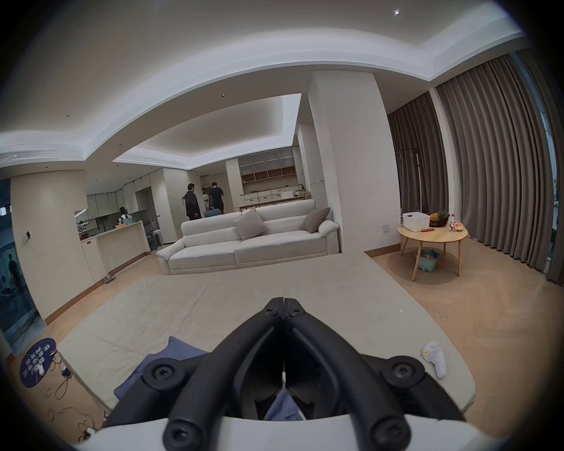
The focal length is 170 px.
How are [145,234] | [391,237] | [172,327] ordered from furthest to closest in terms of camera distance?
1. [145,234]
2. [391,237]
3. [172,327]

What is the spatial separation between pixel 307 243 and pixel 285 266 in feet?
3.11

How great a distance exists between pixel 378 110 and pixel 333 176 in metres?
1.03

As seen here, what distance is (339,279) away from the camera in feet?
2.89

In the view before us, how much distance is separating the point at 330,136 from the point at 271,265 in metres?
1.45

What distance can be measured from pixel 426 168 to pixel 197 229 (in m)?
4.21

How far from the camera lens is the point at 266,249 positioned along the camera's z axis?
6.899 feet

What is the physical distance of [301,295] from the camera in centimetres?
80.1

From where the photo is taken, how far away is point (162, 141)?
308.8 cm

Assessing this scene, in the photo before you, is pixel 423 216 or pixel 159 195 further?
pixel 159 195

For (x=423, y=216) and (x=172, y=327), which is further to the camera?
(x=423, y=216)

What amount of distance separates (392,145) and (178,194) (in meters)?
5.79

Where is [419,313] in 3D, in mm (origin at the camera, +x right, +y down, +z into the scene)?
(528, 336, 478)

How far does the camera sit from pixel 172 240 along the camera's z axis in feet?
15.52

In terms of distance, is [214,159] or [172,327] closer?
[172,327]

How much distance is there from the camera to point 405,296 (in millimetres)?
595

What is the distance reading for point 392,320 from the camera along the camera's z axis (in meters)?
0.50

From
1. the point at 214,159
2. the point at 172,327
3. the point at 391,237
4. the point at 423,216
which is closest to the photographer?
the point at 172,327

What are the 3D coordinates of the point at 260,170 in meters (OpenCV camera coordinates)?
(-0.700, -1.794, 5.458)

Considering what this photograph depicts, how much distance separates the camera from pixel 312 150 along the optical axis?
3.59m

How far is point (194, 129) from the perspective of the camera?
3063 millimetres

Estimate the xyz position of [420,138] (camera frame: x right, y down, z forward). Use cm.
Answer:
(253.7, -160.3, 226.8)

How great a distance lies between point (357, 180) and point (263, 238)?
4.637ft
